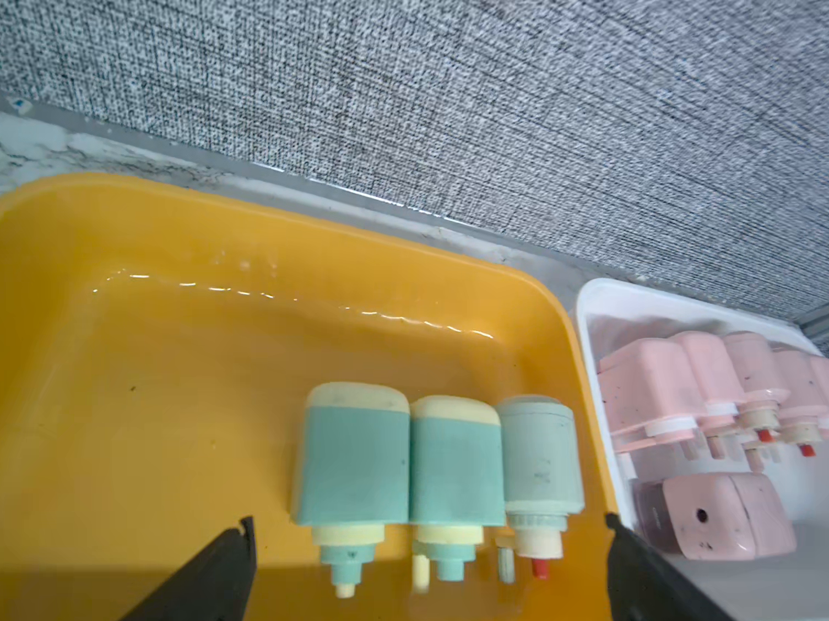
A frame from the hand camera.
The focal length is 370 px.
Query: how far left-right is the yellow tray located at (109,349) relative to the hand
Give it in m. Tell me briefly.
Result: Close to 0.191 m to the left.
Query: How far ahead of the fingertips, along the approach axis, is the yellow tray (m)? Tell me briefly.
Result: About 0.136 m along the axis.
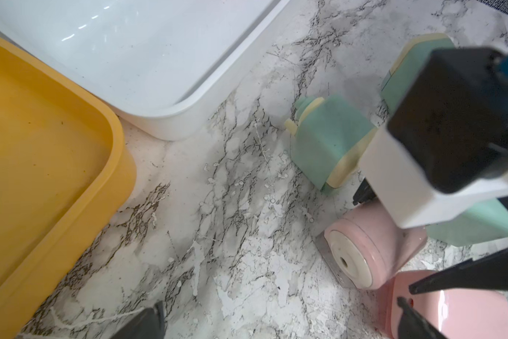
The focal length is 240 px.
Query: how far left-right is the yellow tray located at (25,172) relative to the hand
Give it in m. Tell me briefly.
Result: Close to 0.249 m to the left.
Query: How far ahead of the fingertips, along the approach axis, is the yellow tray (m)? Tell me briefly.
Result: About 0.161 m along the axis.
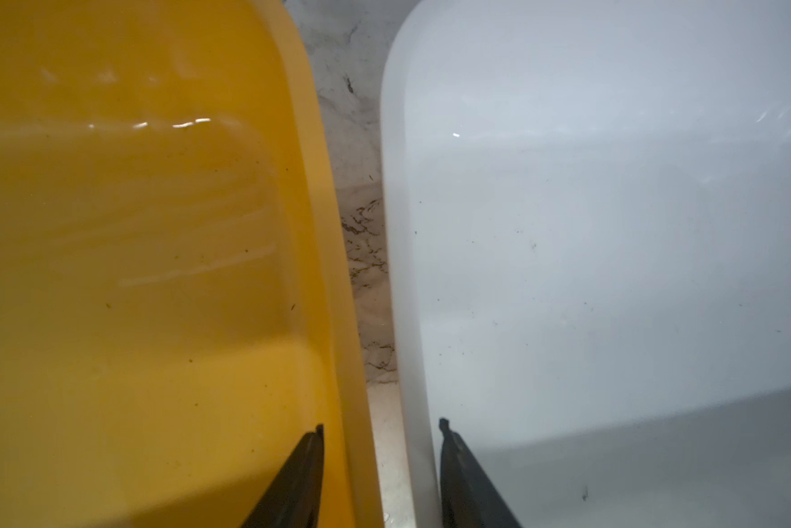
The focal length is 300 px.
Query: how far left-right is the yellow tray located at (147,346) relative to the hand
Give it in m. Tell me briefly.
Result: Close to 0.103 m to the left.
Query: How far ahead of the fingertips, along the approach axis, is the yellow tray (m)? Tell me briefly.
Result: About 0.046 m along the axis.
